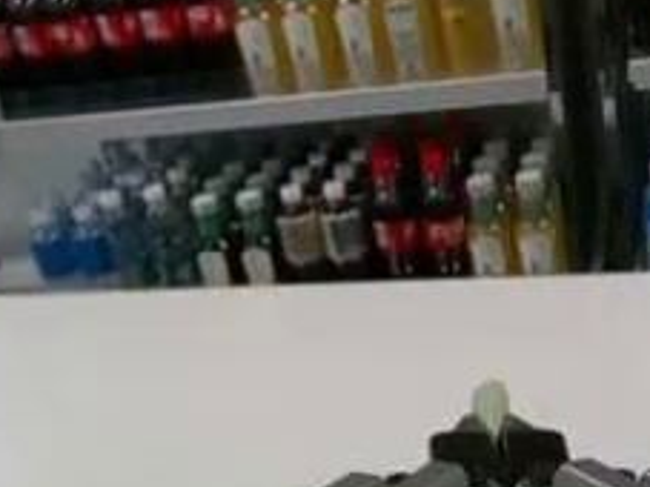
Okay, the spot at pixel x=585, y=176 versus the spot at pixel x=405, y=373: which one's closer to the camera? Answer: the spot at pixel x=405, y=373
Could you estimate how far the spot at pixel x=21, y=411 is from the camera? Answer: 0.55 m
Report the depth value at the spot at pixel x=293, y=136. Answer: 1.65 m
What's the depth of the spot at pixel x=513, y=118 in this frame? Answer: 1.47 m
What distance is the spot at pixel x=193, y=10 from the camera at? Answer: 1.38 m
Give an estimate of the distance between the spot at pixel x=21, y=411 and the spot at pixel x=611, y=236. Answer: 0.89 m
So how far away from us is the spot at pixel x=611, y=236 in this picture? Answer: 1.24 m
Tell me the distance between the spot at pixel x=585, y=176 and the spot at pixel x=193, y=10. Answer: 0.60 m
